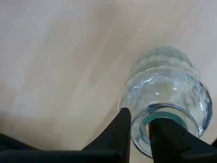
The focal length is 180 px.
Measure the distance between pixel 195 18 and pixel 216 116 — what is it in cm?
12.5

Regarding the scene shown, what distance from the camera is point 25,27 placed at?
0.168 m

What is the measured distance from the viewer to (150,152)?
96 mm

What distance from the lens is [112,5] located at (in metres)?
0.162

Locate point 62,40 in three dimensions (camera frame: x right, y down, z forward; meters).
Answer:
(-0.044, -0.039, 0.173)

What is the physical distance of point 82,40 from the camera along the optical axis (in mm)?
174

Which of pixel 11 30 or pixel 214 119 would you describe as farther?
pixel 214 119

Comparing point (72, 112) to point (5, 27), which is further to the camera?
point (72, 112)

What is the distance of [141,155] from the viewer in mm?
229

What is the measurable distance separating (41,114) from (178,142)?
0.173 meters

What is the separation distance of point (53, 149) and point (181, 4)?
0.216 meters

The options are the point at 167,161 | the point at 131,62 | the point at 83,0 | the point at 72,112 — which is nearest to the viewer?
the point at 167,161

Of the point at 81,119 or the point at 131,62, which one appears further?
the point at 81,119

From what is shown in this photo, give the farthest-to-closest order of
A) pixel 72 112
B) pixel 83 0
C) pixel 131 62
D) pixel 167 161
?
pixel 72 112 → pixel 131 62 → pixel 83 0 → pixel 167 161

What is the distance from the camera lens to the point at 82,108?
20.1cm

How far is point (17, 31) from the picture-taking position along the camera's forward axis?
0.170 meters

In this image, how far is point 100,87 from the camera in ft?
0.629

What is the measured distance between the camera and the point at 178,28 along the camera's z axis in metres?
0.170

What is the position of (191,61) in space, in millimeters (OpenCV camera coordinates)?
(90, -22, 182)

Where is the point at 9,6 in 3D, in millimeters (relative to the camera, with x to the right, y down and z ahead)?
(-87, -66, 162)

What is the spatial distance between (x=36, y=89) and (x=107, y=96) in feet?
0.248

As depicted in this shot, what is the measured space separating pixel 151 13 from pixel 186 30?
4.0cm

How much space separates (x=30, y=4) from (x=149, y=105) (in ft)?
0.455
